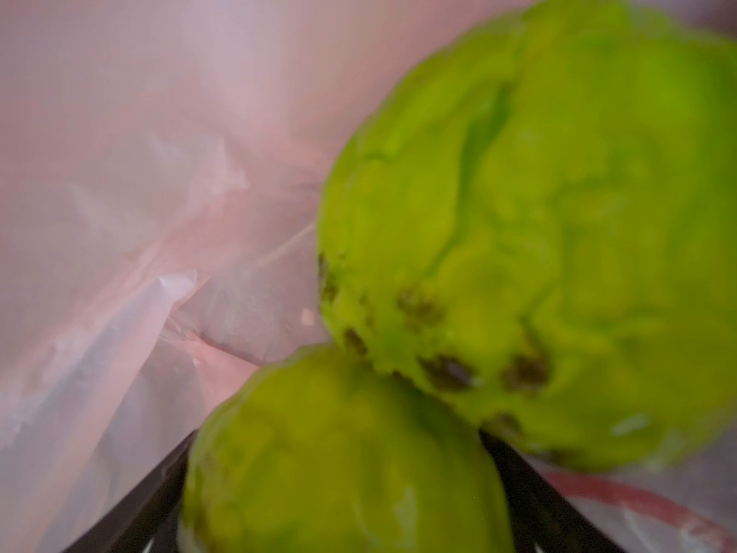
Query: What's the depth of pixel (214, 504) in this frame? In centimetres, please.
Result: Depth: 5.9 centimeters.
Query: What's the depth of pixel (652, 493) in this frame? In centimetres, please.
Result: Depth: 8.8 centimeters.
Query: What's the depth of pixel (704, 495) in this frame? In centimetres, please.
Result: Depth: 8.4 centimeters.
